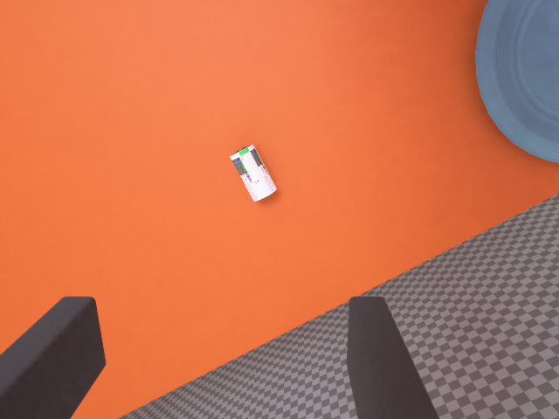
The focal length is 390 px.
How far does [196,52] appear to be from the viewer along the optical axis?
368 millimetres

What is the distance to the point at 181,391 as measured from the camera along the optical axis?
1.193m

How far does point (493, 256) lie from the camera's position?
0.932 metres

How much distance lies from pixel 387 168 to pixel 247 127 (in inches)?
5.68

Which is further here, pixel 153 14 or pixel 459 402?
pixel 459 402

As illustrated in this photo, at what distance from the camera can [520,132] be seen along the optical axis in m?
0.360

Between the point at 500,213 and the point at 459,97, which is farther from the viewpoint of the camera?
the point at 500,213

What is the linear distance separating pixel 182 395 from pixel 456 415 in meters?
0.822

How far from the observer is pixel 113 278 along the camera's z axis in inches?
17.04

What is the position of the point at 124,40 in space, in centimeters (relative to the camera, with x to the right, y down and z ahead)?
(-14.6, -15.9, 36.9)

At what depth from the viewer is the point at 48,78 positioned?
381 millimetres

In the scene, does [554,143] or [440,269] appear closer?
[554,143]

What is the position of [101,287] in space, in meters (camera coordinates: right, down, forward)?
(-0.199, 0.087, 0.437)

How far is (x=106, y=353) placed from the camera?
458mm

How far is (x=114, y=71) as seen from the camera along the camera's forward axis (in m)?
0.376

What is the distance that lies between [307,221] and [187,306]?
0.167m

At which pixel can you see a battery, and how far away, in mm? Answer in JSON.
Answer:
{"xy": [253, 172], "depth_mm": 369}

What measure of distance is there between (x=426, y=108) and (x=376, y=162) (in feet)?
0.224
